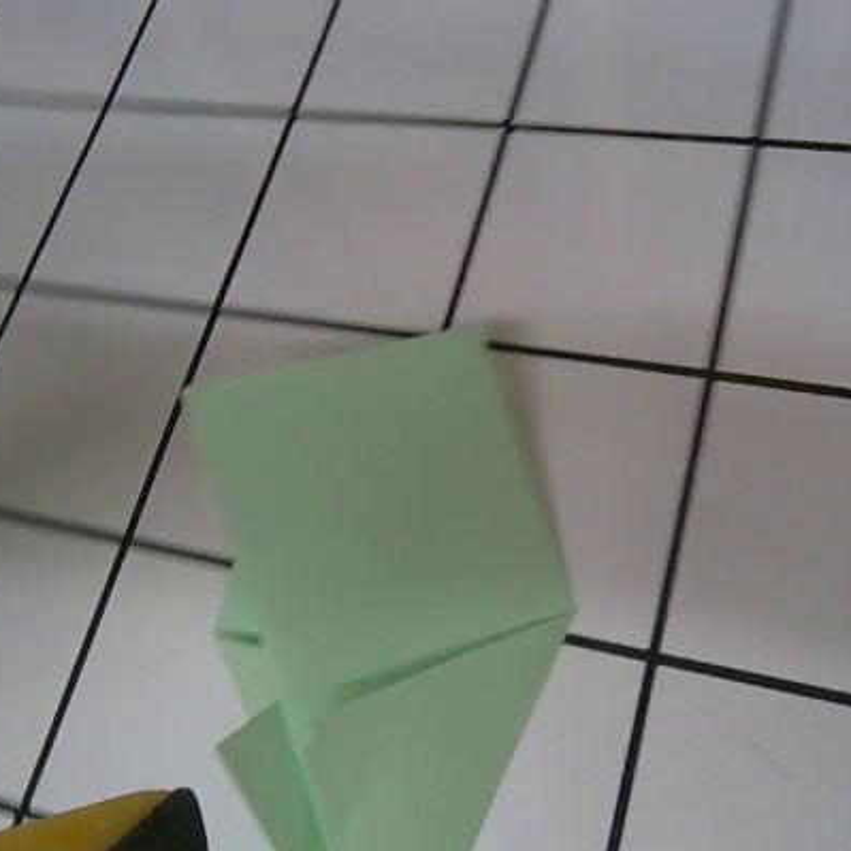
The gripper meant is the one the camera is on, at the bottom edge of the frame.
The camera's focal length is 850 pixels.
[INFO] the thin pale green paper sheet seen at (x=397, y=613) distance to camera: 28.5 centimetres.
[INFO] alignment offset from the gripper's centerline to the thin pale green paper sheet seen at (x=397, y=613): 4.2 centimetres to the left, 8.3 centimetres down.
